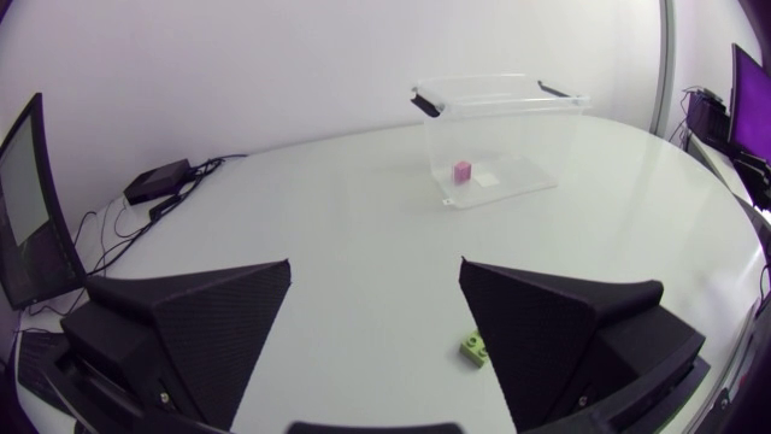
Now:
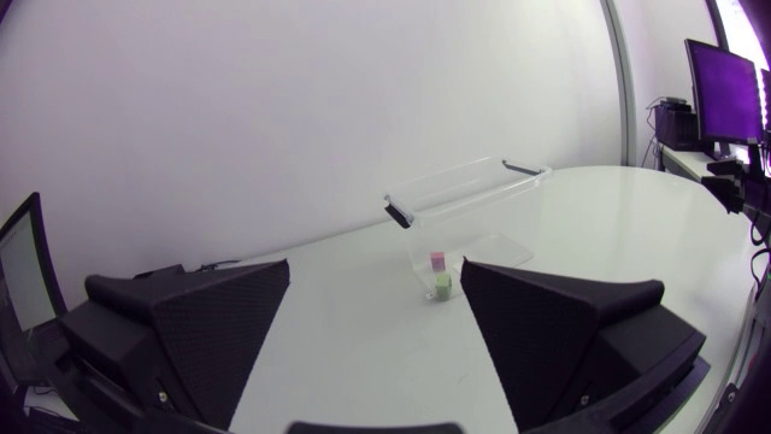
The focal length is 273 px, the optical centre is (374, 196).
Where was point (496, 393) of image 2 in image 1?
hidden
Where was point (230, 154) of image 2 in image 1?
[250, 44]
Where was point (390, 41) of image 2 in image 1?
out of view
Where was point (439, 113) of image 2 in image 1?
[476, 26]
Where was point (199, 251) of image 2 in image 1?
[207, 145]
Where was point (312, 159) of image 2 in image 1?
[337, 52]
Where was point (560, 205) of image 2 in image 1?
[588, 146]
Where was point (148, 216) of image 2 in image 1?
[159, 111]
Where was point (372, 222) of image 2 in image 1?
[394, 124]
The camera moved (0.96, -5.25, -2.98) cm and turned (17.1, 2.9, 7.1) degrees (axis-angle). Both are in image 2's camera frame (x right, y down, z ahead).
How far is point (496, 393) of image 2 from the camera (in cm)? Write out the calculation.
Same point in image 1: hidden, so can't triangulate
Depth by eye ≈ 24.3 cm
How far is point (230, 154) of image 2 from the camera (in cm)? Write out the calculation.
Same point in image 1: (250, 44)
Lens distortion: too large to triangulate
Depth by eye ≈ 67.6 cm
